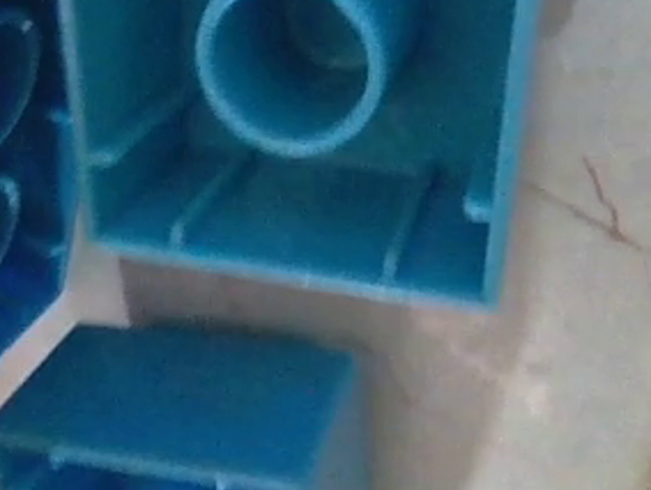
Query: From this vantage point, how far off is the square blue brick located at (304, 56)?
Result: 7.4 centimetres.
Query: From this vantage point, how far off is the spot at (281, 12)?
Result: 7.2 centimetres.
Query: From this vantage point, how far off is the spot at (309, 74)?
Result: 7.1 centimetres.
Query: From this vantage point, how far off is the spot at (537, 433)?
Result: 9.5 centimetres.
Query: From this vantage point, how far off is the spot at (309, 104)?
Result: 6.6 centimetres.
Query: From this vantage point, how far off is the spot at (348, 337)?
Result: 9.5 centimetres.
